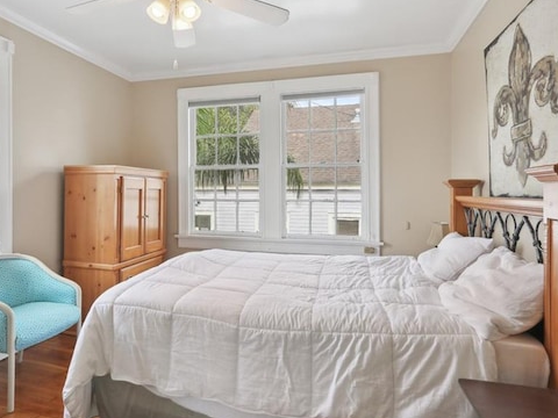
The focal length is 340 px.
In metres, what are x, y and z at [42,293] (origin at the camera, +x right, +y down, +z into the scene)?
(-1.82, 0.65, 2.49)

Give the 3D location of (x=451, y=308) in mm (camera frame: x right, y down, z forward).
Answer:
(734, 425, 1582)

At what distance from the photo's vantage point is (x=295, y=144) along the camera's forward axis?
387 centimetres

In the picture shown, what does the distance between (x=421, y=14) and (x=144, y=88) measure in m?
3.07

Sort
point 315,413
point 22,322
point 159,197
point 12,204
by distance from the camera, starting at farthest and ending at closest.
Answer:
1. point 159,197
2. point 12,204
3. point 22,322
4. point 315,413

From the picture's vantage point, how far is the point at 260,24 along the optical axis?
291cm

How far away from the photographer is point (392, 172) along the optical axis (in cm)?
367

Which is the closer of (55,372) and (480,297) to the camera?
(480,297)

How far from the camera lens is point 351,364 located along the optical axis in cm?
143

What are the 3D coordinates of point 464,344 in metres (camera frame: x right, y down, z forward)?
(0.70, 0.52, 1.42)

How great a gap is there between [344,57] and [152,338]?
3.25m

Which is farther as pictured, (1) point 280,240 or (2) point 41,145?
(1) point 280,240

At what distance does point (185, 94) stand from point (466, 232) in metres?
3.20

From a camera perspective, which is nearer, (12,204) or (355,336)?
(355,336)

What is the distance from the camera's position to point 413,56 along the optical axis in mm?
3567

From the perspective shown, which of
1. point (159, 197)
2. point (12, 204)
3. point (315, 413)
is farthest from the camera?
point (159, 197)

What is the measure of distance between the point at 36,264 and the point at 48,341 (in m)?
0.77

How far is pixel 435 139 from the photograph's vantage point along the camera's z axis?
359 centimetres

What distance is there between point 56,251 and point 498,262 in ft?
11.1

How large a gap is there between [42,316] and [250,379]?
163 centimetres

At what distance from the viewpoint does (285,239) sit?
3869mm

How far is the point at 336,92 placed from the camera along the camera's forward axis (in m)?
3.72

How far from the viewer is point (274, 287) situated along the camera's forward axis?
1957 millimetres
